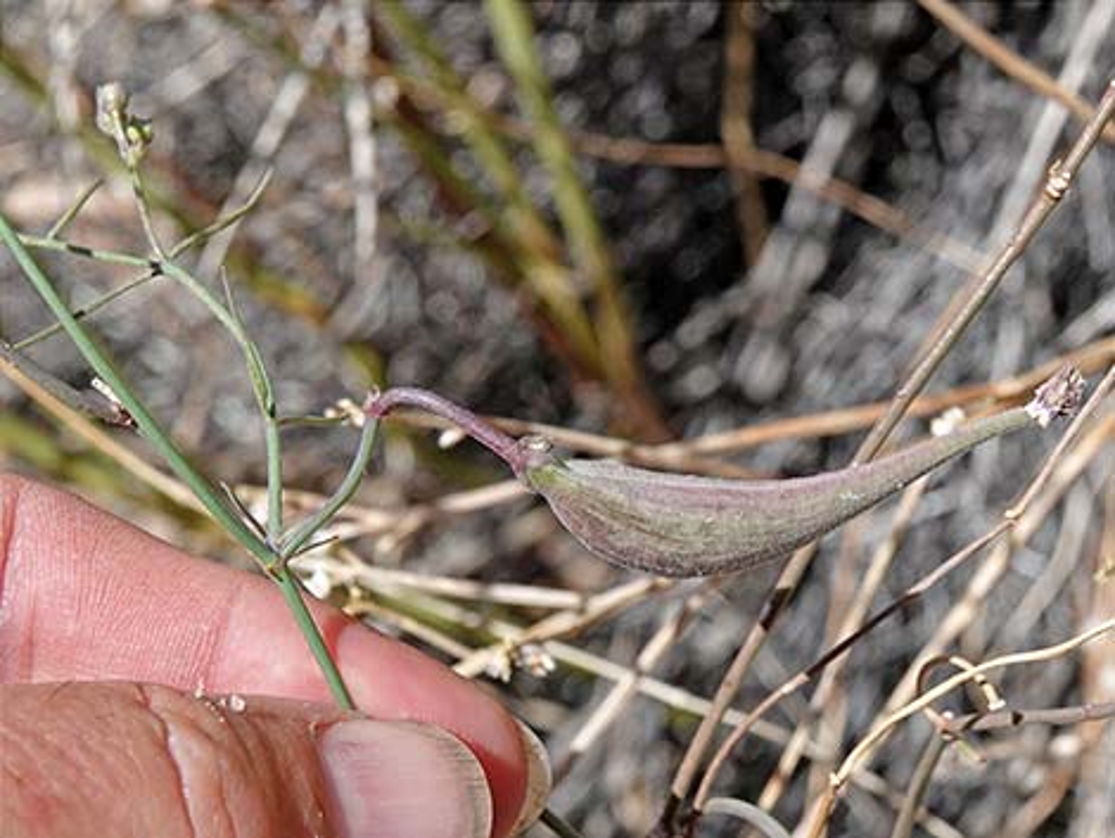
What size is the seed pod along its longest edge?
approximately 66 mm
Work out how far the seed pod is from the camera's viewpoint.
approximately 253 mm
